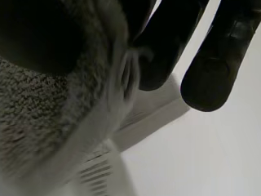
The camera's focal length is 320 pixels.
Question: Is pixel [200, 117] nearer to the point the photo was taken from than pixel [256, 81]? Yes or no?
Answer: yes

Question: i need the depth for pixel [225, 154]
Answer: 41.0 cm

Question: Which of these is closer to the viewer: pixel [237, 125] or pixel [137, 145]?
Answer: pixel [137, 145]

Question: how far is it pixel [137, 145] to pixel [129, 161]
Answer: 2.1 cm

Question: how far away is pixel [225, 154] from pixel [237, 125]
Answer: 6.2 cm

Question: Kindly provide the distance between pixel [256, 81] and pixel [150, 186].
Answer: 32.3 cm

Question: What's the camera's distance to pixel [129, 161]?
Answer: 30.3 cm

